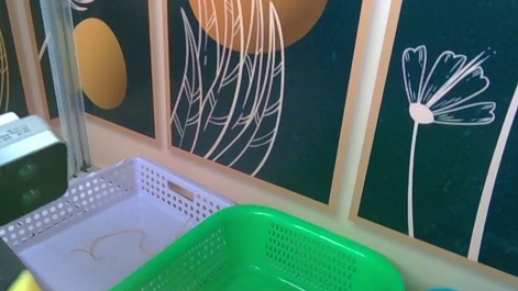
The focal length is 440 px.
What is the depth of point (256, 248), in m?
0.66
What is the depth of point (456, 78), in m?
0.46
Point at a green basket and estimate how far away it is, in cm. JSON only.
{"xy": [260, 259], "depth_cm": 66.0}
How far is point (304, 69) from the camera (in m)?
0.57
